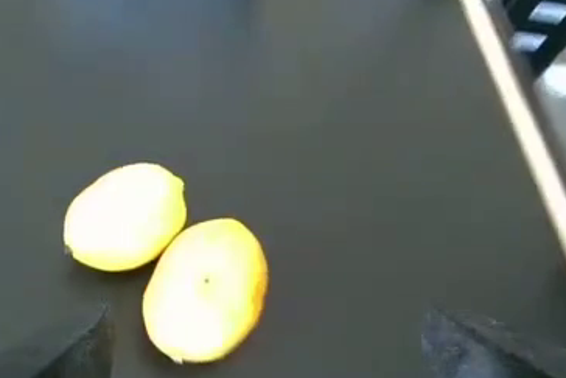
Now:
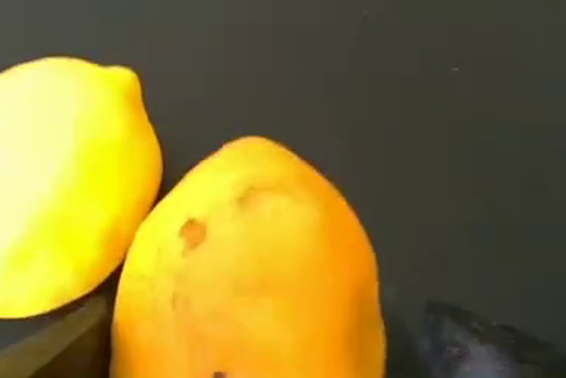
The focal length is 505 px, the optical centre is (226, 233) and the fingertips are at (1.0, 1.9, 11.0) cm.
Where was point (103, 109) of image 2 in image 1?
[167, 191]
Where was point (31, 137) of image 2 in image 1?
[136, 193]
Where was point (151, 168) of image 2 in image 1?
[179, 222]
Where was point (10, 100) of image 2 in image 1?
[128, 177]
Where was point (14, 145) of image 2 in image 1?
[128, 195]
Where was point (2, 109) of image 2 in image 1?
[122, 182]
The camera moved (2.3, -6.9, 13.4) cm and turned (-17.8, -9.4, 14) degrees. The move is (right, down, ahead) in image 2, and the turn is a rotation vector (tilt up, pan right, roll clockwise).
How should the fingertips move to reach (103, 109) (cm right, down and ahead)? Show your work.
Same point in image 1: (167, 191)
Lens distortion: small
Corrected for the turn = (167, 191) rotated by (17.8, 9.4, -14) degrees = (220, 32)
Disparity in x = 220 − 103 = 117 px
Pixels from centre = 220 − 226 = -6 px
Depth = (focal length × move right − pixels from centre × move ahead) / disparity = (505 × 2.3 − (-6) × 13.4) / 117 = (1161.5 − (-80.4)) / 117 = 1241.9 / 117 = 10.6 cm
Right of the camera = (x − centre x) × depth / focal length = (103 − 226) × 10.6 / 505 = -2.6 cm
Down from the camera = (y − centre y) × depth / focal length = (109 − 233) × 10.6 / 505 = -2.6 cm
Offset = (right, down, depth) − fingertips = (-2.6, -2.6, 10.6) − (1.0, 1.9, 11.0) = (-3.6, -4.5, -0.4) cm
Between the fingers? no
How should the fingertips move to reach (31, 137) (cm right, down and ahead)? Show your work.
Same point in image 1: (136, 193)
Lens distortion: small
Corrected for the turn = (136, 193) rotated by (17.8, 9.4, -14) degrees = (189, 44)
Disparity in x = 189 − 31 = 158 px
Pixels from centre = 189 − 226 = -37 px
Depth = (focal length × move right − pixels from centre × move ahead) / disparity = (505 × 2.3 − (-37) × 13.4) / 158 = (1161.5 − (-495.8)) / 158 = 1657.3 / 158 = 10.5 cm
Right of the camera = (x − centre x) × depth / focal length = (31 − 226) × 10.5 / 505 = -4.1 cm
Down from the camera = (y − centre y) × depth / focal length = (137 − 233) × 10.5 / 505 = -2.0 cm
Offset = (right, down, depth) − fingertips = (-4.1, -2.0, 10.5) − (1.0, 1.9, 11.0) = (-5.1, -3.9, -0.5) cm
Between the fingers? no
